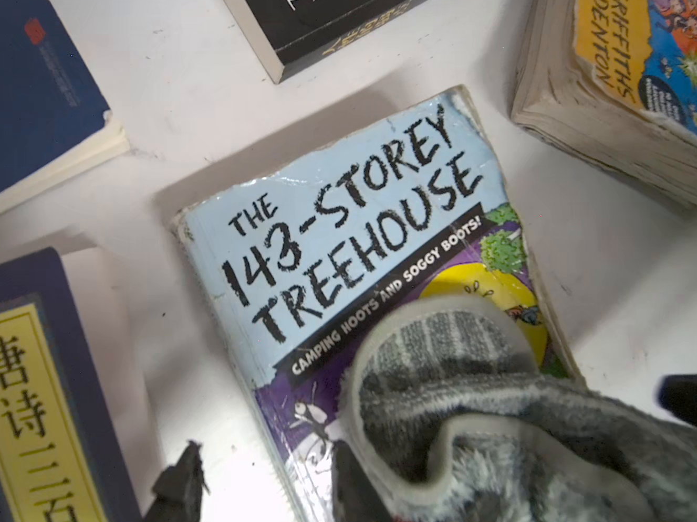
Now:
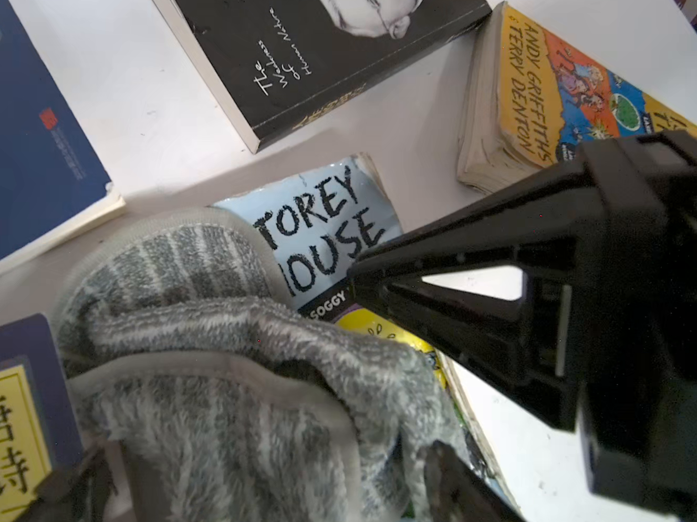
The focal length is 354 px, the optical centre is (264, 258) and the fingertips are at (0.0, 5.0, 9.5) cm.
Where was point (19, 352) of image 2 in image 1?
[30, 290]
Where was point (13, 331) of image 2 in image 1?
[22, 267]
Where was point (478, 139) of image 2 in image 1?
[544, 70]
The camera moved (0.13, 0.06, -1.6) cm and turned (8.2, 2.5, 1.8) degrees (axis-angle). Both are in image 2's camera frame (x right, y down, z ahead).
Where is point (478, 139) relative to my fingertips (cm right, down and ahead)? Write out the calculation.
Same point in image 1: (544, 70)
Lens distortion: small
Without the rotation = (544, 70) rotated by (-8.2, -2.5, -1.8) degrees = (499, 128)
Shift in x = 499 - 478 = 21 px
Pixels from centre = 499 - 264 = 235 px
Depth = (focal length * move right - pixels from centre * move ahead) / shift = (354 * 0.13 - 235 * (-1.6)) / 21 = (46.02 - (-376)) / 21 = 422.02 / 21 = 20.1 cm
Right of the camera: about 12.2 cm
Down from the camera: about -6.3 cm
From the fingertips = (right, down, depth) - fingertips = (12.2, -6.3, 20.1) - (0.0, 5.0, 9.5) = (12.2, -11.3, 10.6) cm
Would closing now pinch that exact spot? no
